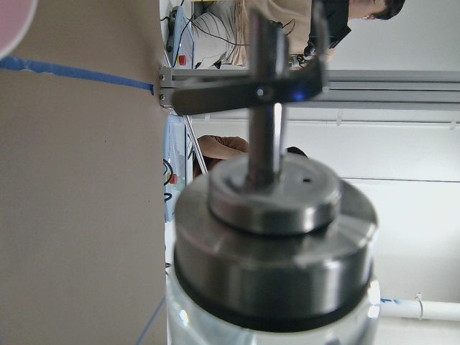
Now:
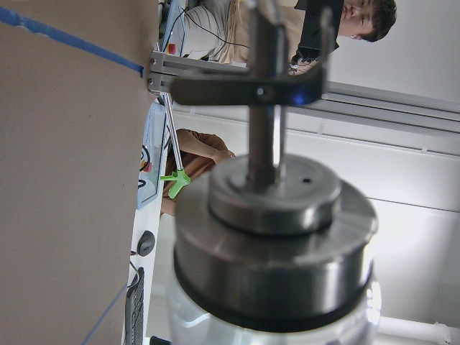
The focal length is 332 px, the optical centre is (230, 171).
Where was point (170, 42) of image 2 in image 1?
[180, 53]
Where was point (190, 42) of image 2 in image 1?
[200, 50]
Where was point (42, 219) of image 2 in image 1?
[72, 246]
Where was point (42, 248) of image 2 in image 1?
[75, 273]
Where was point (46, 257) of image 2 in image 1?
[80, 281]
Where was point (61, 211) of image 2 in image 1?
[89, 236]
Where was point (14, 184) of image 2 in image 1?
[39, 217]
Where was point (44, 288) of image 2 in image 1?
[82, 311]
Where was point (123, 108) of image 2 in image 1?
[138, 128]
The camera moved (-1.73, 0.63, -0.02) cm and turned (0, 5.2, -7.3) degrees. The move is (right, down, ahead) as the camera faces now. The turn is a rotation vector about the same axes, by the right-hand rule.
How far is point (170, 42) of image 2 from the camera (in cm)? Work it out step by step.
Same point in image 1: (180, 53)
Lens distortion: small
With the camera's turn undone = (180, 53) rotated by (0, -5.2, 7.3) degrees = (165, 44)
Parallax in x = 165 - 170 = -5 px, too small to triangulate
Depth ≈ 94.7 cm
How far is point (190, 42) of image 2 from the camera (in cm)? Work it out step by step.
Same point in image 1: (200, 50)
Lens distortion: small
With the camera's turn undone = (200, 50) rotated by (0, -5.2, 7.3) degrees = (185, 44)
Parallax in x = 185 - 190 = -5 px, too small to triangulate
Depth ≈ 134.9 cm
